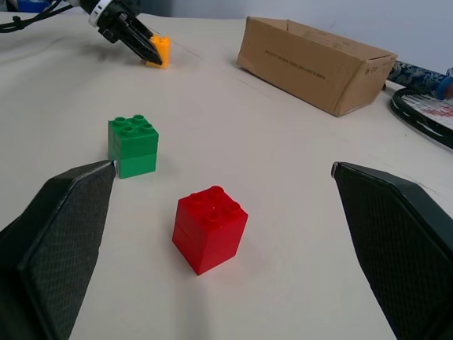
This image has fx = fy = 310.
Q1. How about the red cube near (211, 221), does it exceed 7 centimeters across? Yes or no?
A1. No.

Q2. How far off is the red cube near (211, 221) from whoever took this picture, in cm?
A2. About 17 centimeters.

